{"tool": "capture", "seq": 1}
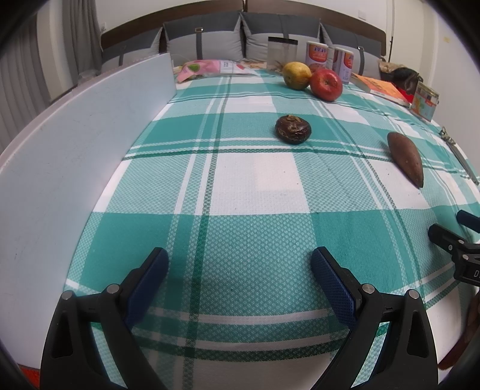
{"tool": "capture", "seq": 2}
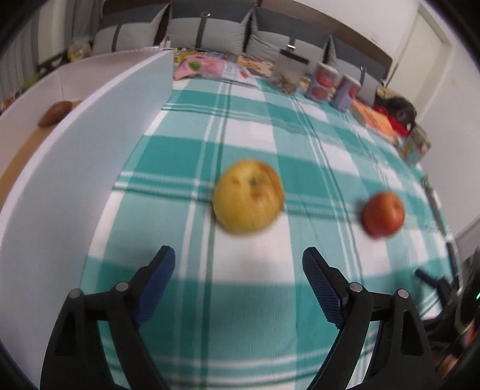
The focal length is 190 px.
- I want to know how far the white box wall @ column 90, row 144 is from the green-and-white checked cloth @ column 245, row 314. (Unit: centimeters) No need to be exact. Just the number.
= 19
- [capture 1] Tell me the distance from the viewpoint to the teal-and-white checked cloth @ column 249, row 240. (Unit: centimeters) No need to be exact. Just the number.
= 12
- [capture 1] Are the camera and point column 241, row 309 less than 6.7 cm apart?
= no
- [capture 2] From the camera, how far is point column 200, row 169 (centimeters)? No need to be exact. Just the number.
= 21
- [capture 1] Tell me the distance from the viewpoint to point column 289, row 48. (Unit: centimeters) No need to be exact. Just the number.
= 36
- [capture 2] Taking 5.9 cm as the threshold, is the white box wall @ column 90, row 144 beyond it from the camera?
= yes
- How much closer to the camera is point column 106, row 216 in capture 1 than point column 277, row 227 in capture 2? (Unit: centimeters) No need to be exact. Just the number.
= 5
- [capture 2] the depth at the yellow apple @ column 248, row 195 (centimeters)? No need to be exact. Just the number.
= 15
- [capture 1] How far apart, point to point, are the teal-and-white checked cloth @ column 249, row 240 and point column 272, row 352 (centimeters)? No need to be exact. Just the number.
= 7
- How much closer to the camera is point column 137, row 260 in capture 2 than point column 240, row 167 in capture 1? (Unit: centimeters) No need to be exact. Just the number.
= 3
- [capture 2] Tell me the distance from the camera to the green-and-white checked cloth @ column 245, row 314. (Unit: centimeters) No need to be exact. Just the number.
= 13
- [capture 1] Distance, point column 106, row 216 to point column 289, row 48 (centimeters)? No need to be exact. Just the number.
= 54
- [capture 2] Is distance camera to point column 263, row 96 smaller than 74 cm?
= yes
